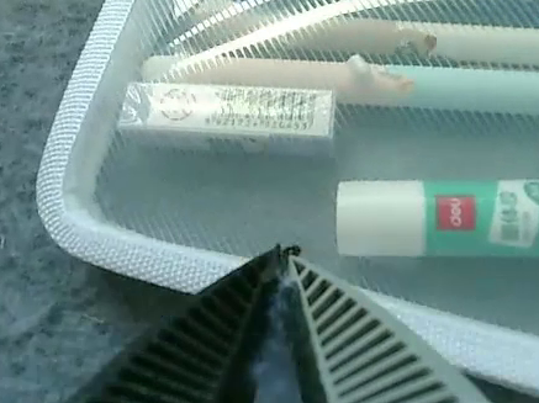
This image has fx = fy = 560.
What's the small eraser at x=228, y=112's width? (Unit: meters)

0.019 meters

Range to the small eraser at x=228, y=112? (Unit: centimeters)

15.8 centimeters

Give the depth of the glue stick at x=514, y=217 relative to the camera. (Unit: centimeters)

13.9 centimeters

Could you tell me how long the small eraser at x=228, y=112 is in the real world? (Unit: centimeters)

6.3 centimeters

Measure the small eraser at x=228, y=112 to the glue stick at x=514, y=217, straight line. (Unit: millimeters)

81 millimeters

